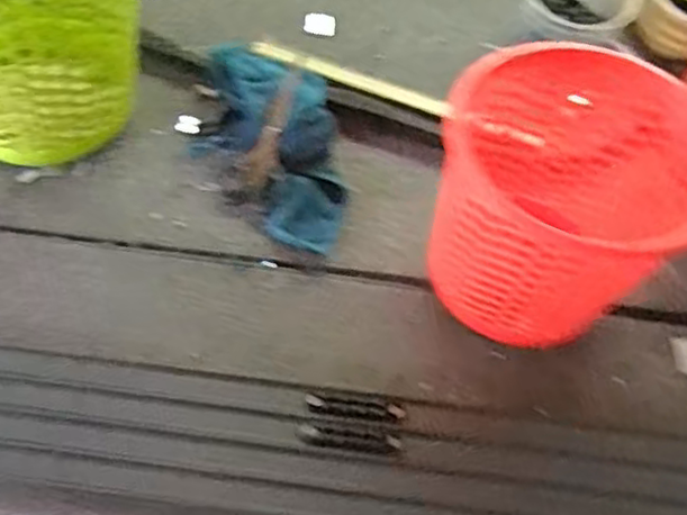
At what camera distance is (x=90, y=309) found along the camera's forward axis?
26.60 inches

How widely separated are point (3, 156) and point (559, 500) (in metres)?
0.575

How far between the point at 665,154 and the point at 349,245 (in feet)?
0.953

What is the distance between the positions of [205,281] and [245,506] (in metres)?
0.211

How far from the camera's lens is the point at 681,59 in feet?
2.975

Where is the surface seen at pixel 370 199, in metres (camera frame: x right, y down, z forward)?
(0.024, -0.057, 0.784)

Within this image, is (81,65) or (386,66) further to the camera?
(386,66)

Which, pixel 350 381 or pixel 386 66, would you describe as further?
pixel 386 66

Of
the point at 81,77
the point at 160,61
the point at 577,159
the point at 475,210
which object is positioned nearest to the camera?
the point at 475,210

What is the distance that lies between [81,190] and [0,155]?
0.082 meters

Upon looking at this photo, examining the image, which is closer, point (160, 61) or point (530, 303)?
point (530, 303)

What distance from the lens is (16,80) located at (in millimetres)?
615

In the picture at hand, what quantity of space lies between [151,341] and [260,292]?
110 millimetres

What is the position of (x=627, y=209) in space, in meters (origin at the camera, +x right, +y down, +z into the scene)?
(0.264, -0.044, 0.773)

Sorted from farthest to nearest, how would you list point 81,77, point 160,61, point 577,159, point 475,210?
1. point 160,61
2. point 577,159
3. point 81,77
4. point 475,210

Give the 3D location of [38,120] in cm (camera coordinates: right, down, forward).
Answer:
(-27.3, -12.2, 67.1)

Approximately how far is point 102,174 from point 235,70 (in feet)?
0.582

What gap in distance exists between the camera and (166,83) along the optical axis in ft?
2.693

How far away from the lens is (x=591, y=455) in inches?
26.13

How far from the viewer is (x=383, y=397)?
66.2cm

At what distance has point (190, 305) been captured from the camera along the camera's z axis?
0.691 meters

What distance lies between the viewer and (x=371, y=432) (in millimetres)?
642

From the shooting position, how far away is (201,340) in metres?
0.671
